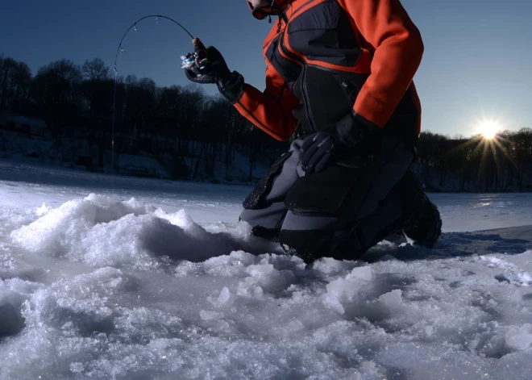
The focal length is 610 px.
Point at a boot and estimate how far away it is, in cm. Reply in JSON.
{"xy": [422, 217], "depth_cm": 208.8}
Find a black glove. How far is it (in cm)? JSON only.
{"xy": [338, 143], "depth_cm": 182.5}
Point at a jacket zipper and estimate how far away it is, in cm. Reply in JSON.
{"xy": [302, 78], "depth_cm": 201.5}
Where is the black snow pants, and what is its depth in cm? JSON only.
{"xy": [334, 202], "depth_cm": 179.7}
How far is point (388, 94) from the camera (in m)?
1.80
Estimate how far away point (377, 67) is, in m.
1.80
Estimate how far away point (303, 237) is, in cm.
180.9
